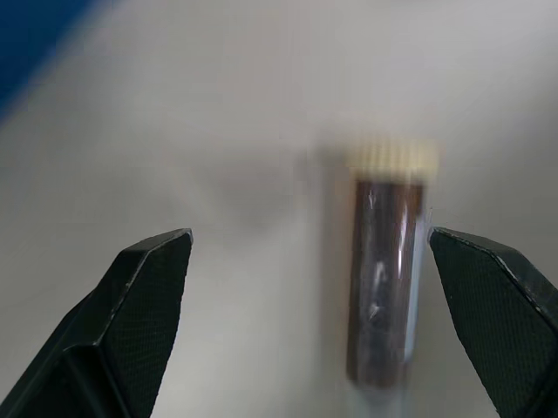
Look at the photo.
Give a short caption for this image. Capped brown vial between gripper fingers
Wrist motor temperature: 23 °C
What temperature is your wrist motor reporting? My wrist motor is reporting 23 °C.
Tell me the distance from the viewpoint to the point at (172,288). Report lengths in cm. 8.5 cm.
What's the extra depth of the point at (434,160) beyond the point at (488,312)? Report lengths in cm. 7.4 cm.
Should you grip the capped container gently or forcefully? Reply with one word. Gently
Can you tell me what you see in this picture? A small vial of dark brown contents with a ridged cream cap is on a pale grey surface between two black gripper fingers, with something blue in the top left corner.
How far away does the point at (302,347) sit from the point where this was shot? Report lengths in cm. 15.9 cm.
